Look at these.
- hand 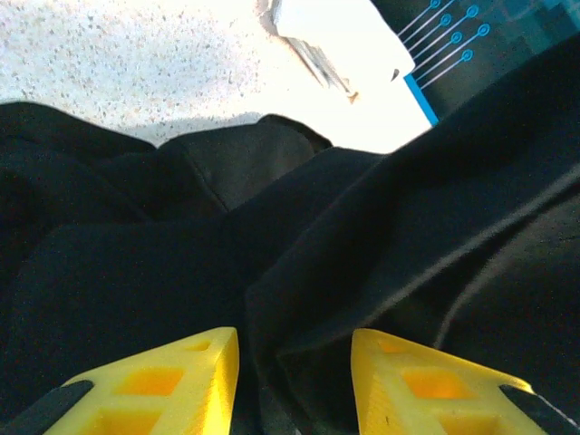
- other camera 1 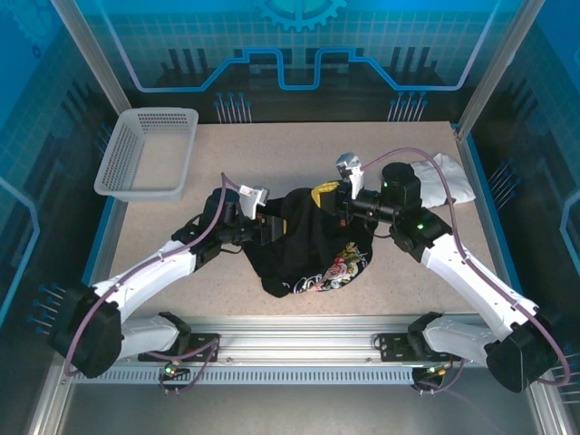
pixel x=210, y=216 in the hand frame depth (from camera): 238 millimetres.
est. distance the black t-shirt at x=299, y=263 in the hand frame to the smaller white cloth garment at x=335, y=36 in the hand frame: 429 millimetres.
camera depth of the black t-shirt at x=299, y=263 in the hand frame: 89 millimetres.
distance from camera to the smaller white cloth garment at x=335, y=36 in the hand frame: 441 millimetres.
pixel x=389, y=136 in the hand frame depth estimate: 521 millimetres.
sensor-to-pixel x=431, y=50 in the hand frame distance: 643 millimetres.
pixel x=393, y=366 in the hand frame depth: 70 millimetres.
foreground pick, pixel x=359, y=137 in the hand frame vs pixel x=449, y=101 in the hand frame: Pixel x=359, y=137 in the hand frame.
